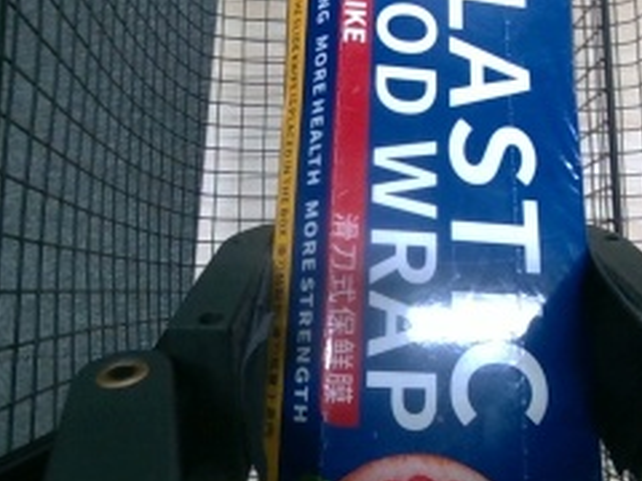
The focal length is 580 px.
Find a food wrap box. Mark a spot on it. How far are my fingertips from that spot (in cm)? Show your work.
Where the fingertips would meet: pixel (413, 268), depth ≈ 11.4 cm
Food wrap box: pixel (432, 447), depth ≈ 7.8 cm
Forward = object depth - fingertip depth = 7.8 - 11.4 = -3.6 cm
Right of the fingertips ≈ 0.0 cm
Down from the fingertips ≈ 2.2 cm
Straight-line distance = √(forward² + right² + down²) = √((-3.6)² + 0.0² + 2.2²) = 4.2 cm
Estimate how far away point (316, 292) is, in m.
0.08
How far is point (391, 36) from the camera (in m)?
0.10
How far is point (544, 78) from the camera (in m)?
0.10
